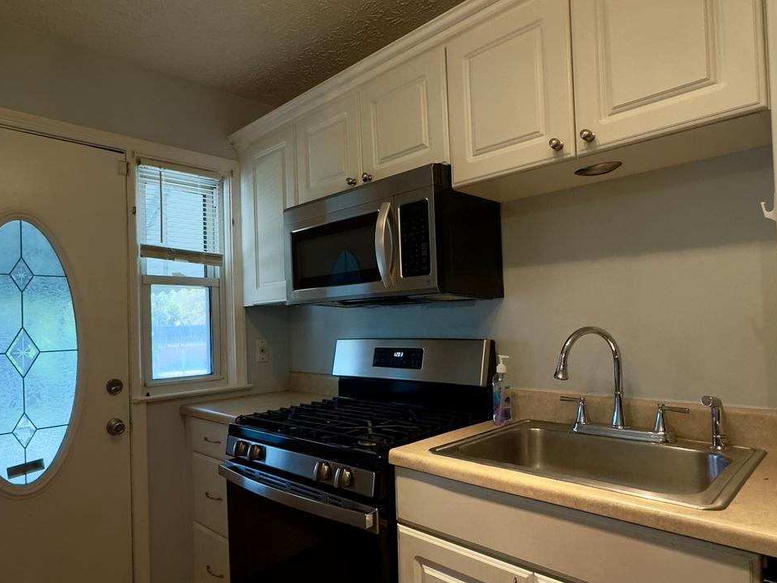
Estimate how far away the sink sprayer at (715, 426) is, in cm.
127.7
